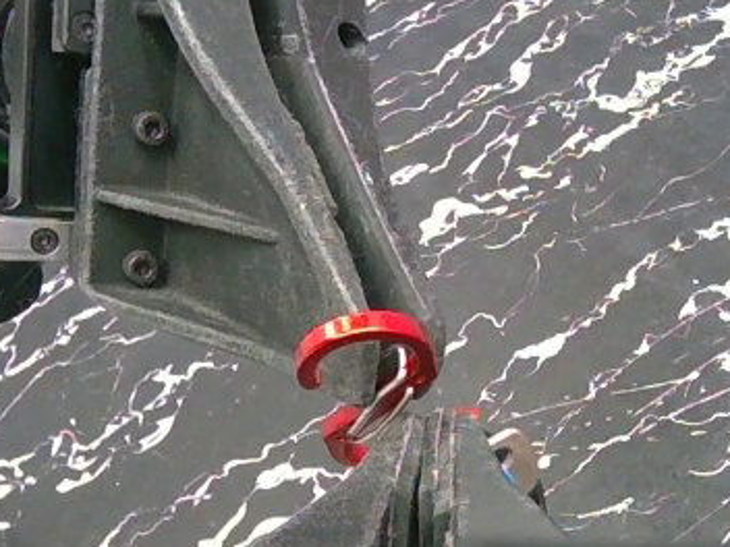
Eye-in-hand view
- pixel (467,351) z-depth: 17.8 inches
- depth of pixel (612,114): 20.9 inches
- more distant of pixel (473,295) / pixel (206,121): Pixel (473,295)
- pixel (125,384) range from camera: 20.8 inches
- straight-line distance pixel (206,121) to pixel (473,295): 12.6 inches
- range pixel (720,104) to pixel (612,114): 2.7 inches
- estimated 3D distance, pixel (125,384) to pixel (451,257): 8.6 inches
